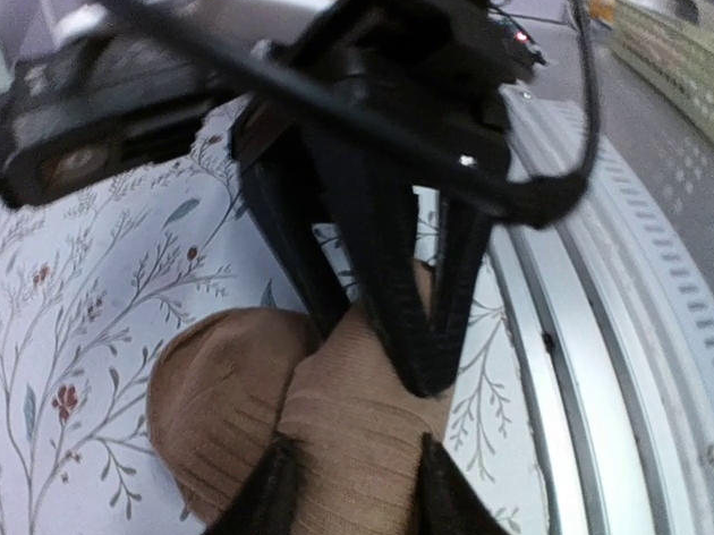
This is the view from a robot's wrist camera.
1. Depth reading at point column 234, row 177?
About 213 millimeters
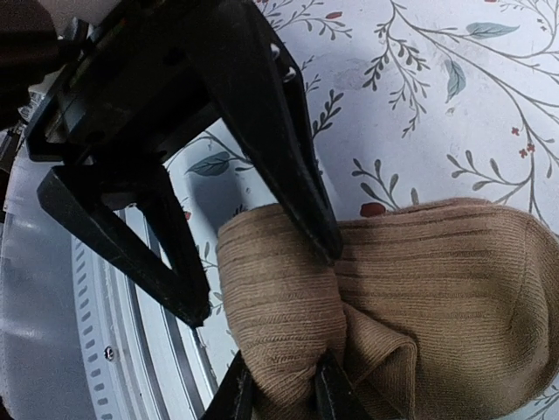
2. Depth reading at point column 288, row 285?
About 84 millimeters
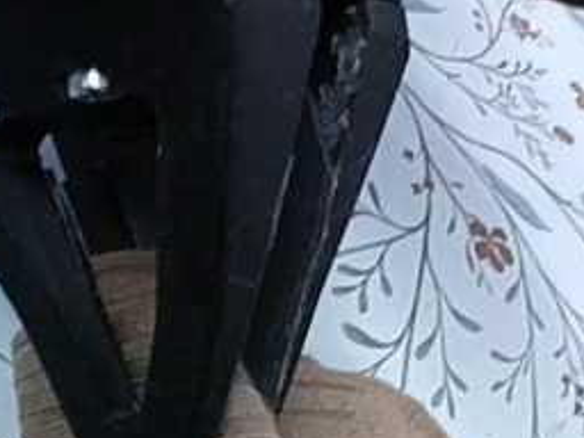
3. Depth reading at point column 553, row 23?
About 289 millimeters
